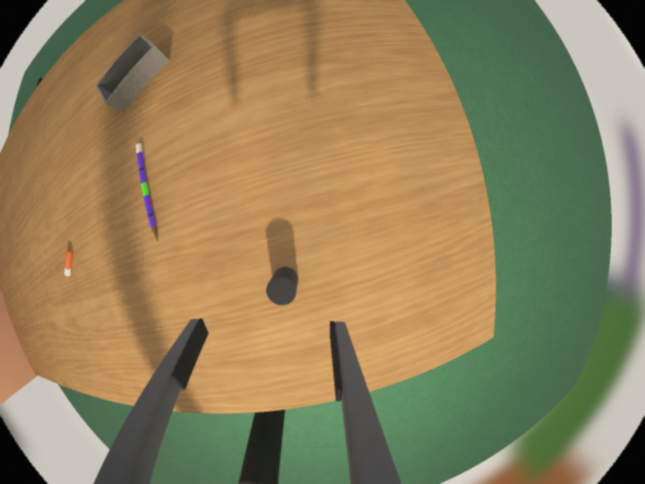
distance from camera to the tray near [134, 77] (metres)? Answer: 0.161
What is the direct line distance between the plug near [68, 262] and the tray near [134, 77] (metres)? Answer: 0.299
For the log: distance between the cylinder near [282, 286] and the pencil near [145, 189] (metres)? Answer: 0.197
